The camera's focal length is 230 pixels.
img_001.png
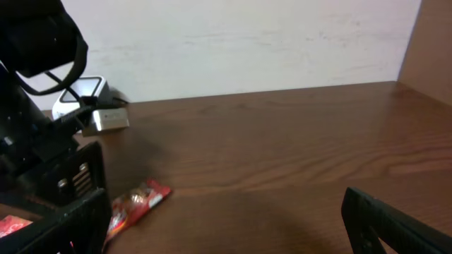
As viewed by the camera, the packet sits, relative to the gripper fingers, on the left.
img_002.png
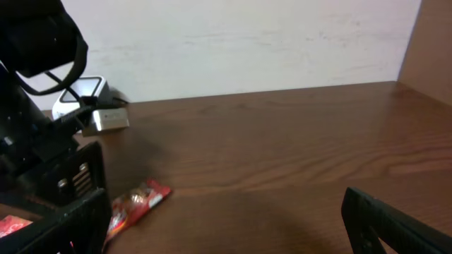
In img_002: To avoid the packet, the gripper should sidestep right.
